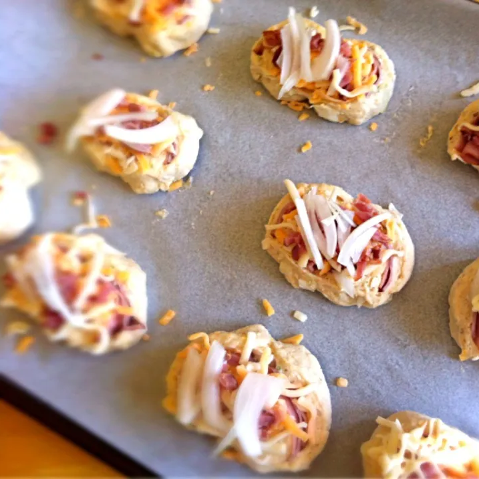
- The unbaked dough round at <288, 406> — how wide is it in reality? Tell me briefly.
- Best guess: 6.0 cm.
- I'd like to know the width of the onion sliver at <189, 387>. Tell me briefly.
- I'd put it at 0.8 cm.
